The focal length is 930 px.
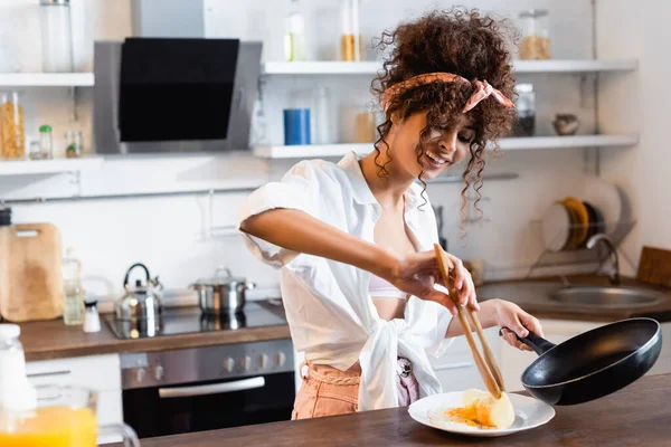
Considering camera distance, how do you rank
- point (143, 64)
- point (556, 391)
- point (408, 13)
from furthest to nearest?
point (408, 13), point (143, 64), point (556, 391)

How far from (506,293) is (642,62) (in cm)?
106

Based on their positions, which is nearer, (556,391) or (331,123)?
(556,391)

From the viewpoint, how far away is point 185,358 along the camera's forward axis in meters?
2.88

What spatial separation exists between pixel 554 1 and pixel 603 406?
8.21 ft

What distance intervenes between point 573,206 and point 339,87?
3.53ft

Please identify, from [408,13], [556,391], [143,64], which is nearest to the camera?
[556,391]

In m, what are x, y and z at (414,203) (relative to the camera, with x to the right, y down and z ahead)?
(0.18, -0.04, 2.08)

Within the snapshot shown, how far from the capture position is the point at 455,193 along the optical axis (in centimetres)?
379

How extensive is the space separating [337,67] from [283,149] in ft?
1.18

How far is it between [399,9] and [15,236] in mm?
1669

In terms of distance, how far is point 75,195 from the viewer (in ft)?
10.8

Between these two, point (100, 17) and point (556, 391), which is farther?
point (100, 17)

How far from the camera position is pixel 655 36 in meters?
3.53

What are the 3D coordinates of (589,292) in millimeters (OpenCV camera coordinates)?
(969, 262, 3547)

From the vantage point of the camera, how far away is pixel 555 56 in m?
3.83

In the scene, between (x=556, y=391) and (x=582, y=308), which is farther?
(x=582, y=308)

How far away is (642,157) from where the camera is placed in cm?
366

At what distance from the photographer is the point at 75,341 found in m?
2.84

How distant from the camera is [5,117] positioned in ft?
10.0

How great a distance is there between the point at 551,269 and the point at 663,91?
857 mm

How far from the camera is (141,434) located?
285cm

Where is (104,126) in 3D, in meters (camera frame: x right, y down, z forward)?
(-0.80, -0.33, 3.22)
